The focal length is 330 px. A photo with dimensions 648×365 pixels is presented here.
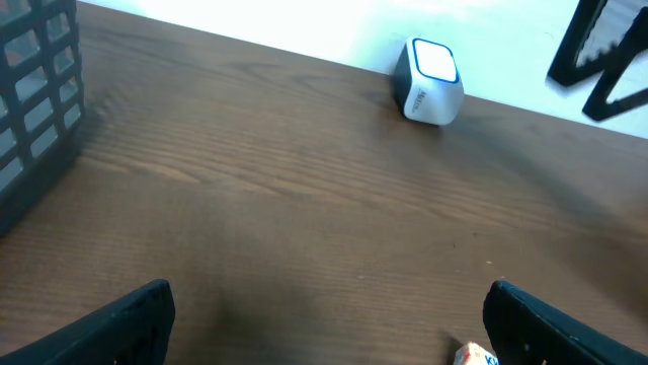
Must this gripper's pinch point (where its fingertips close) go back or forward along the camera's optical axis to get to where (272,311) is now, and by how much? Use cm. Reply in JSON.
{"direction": "forward", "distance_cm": 14.2}

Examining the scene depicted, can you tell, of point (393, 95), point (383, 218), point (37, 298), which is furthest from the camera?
point (393, 95)

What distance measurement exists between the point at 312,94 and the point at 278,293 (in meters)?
0.318

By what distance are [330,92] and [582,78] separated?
1.222 ft

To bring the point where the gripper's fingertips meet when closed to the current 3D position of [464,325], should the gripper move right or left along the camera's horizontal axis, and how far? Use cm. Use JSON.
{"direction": "right", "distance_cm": 11.5}

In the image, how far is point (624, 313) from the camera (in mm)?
330

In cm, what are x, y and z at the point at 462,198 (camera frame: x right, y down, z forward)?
(16.5, 1.8, 39.8)

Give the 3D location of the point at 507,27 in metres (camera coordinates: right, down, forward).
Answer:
(0.315, -0.270, 0.565)

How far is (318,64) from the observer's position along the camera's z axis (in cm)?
56.8

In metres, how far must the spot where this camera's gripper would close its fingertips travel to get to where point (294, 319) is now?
0.157

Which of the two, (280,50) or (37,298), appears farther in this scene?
(280,50)

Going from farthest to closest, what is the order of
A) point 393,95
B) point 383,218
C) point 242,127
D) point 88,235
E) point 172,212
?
point 393,95
point 242,127
point 383,218
point 172,212
point 88,235

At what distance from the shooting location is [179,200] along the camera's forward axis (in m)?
0.286

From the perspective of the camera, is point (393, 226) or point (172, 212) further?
point (393, 226)

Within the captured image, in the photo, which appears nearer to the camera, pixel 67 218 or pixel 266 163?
pixel 67 218

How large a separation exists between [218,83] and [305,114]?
4.86 inches

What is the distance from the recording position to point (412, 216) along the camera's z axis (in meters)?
0.352

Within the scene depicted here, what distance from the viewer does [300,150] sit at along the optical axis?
0.380m

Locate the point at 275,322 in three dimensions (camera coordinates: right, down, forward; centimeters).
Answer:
(-3.6, 9.8, 23.2)

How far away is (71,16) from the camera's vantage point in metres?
0.220

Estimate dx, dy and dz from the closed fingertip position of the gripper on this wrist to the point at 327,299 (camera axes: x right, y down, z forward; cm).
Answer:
(0.2, 5.6, 16.0)

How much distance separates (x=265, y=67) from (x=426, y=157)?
28.0 cm

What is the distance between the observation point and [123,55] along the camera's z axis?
0.428m

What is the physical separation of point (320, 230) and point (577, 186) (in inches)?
17.25

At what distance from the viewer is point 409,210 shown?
1.171 ft

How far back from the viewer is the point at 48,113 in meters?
0.221
